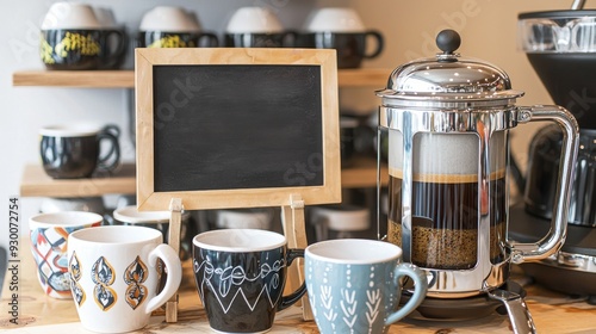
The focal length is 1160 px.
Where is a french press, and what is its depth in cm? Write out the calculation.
Pixel: (460, 171)
Edges: (444, 30), (477, 292)
Apparent span = √((477 − 444)² + (292 − 30)²) = 264 px
Physical span ≈ 26.6 cm
Distance = focal length × physical span / apparent span = 1160 × 26.6 / 264 = 116.9 cm
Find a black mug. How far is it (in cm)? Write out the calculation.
Pixel: (345, 45)
Edges: (297, 41), (382, 49)
Apparent span = √((382 − 297)² + (49 − 41)²) = 85 px
Physical span ≈ 11.1 cm
Distance = focal length × physical span / apparent span = 1160 × 11.1 / 85 = 151.5 cm
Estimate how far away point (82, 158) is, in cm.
143.0
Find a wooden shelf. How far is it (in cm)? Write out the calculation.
Pixel: (130, 79)
Edges: (12, 79), (387, 75)
Apparent span = √((387 − 12)² + (79 − 75)²) = 375 px
Physical span ≈ 45.4 cm
Distance = focal length × physical span / apparent span = 1160 × 45.4 / 375 = 140.4 cm
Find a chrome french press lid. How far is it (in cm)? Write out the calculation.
Pixel: (448, 80)
Edges: (387, 80), (522, 92)
Apparent span = √((522 − 387)² + (92 − 80)²) = 136 px
Physical span ≈ 13.4 cm
Distance = focal length × physical span / apparent span = 1160 × 13.4 / 136 = 114.3 cm
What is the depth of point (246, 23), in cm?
148.5
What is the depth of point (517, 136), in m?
1.751
